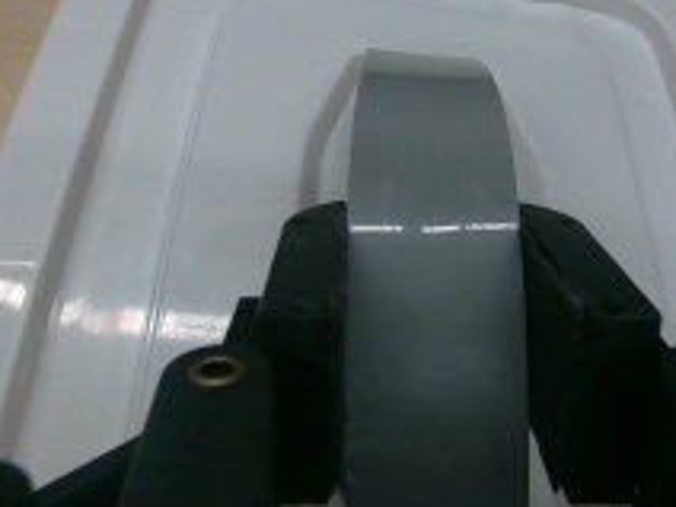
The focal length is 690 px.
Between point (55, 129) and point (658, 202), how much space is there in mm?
175

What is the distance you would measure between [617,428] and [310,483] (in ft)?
0.114

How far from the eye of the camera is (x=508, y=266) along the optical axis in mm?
94

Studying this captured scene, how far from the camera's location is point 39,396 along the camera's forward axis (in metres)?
0.166

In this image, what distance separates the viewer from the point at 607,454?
0.079 metres

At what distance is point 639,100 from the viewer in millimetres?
217

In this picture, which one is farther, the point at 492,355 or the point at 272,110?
the point at 272,110

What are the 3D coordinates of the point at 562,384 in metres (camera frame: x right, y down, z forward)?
(0.026, 0.015, 0.081)

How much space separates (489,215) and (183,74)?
142 millimetres

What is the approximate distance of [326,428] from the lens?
0.077m

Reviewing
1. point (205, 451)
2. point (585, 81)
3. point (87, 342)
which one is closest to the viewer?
point (205, 451)

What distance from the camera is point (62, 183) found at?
7.36 inches

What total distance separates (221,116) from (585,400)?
152 millimetres

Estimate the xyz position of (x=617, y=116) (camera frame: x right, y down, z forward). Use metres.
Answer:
(0.088, -0.043, 0.213)

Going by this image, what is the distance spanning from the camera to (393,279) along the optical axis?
93mm

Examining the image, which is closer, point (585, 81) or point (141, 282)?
point (141, 282)

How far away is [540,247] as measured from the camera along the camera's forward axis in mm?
92

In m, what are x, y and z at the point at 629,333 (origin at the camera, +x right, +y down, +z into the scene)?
(0.031, 0.009, 0.074)

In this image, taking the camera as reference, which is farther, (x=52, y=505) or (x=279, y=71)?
(x=279, y=71)

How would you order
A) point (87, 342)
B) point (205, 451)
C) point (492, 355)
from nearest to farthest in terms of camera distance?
1. point (205, 451)
2. point (492, 355)
3. point (87, 342)

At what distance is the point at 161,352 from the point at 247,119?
2.88 inches

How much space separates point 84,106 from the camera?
19.7 cm

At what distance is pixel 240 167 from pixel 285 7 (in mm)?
64
